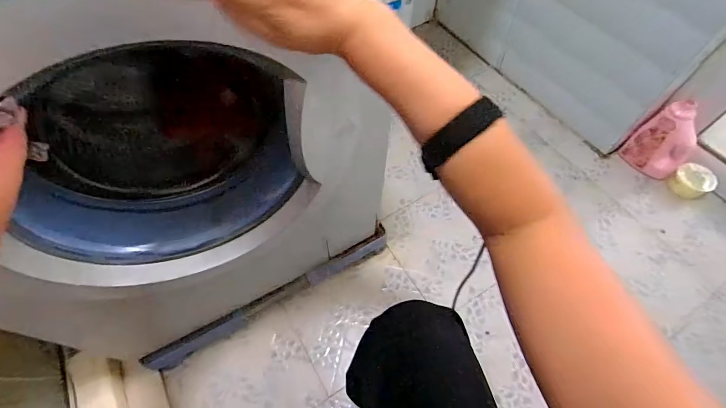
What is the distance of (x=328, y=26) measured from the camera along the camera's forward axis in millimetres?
279

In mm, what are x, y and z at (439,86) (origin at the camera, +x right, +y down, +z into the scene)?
(61, -94, 283)

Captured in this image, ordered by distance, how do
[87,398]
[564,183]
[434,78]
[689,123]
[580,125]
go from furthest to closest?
[580,125], [564,183], [689,123], [87,398], [434,78]

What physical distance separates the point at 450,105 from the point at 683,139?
2.970 ft

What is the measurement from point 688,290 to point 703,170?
1.007 feet

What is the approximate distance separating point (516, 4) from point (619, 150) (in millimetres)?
511

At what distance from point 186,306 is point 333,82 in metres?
0.671

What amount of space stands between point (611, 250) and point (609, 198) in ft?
0.441

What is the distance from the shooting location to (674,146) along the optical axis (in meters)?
0.907

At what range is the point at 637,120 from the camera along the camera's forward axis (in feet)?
2.928

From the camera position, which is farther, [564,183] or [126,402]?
[564,183]

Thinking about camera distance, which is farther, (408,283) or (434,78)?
(408,283)

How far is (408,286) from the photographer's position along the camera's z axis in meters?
0.869

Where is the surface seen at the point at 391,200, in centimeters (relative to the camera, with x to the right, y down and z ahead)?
(8.0, -1.1, 100.8)

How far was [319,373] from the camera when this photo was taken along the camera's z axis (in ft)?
2.564

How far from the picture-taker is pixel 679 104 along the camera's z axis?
815 millimetres

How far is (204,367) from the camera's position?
790mm

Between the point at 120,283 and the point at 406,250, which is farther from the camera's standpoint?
the point at 406,250

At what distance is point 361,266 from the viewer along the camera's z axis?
0.882 meters

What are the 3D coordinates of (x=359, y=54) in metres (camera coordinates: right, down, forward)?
(-0.003, -0.123, 0.292)

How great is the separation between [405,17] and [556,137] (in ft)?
1.801

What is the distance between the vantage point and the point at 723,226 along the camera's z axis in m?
0.901

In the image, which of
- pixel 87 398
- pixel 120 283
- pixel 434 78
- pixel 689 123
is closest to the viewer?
pixel 434 78
